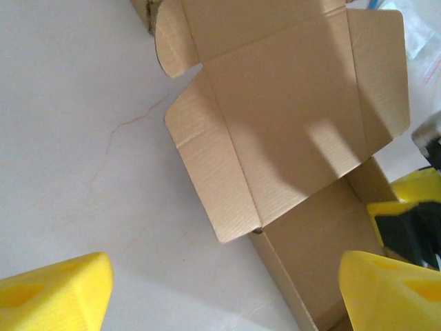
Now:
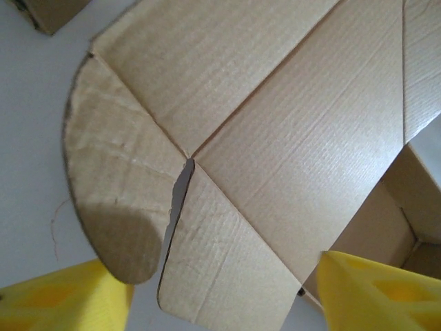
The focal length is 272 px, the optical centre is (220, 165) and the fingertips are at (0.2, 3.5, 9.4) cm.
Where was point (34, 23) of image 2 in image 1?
[149, 27]
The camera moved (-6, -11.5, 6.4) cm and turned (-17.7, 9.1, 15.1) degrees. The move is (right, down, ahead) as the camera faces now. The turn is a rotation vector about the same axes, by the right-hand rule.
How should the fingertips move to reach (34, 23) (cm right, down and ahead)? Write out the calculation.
Match in image 1: (149, 27)
Lens distortion: small
With the camera's turn undone = (149, 27) rotated by (17.7, -9.1, -15.1) degrees = (17, -79)
Disparity in y = -79 − 23 = -102 px
Pixels from centre = -79 − 165 = -244 px
Depth = (focal length × move down − pixels from centre × move ahead) / disparity = (272 × (-11.5) − (-244) × 6.4) / (-102) = (-3128 − (-1561.6)) / (-102) = -1566.4 / (-102) = 15.4 cm
Right of the camera ≈ -10.7 cm
Down from the camera ≈ -8.1 cm
Offset = (right, down, depth) − fingertips = (-10.7, -8.1, 15.4) − (0.2, 3.5, 9.4) = (-10.9, -11.6, 6.0) cm
Would the fingertips close on that exact spot? no
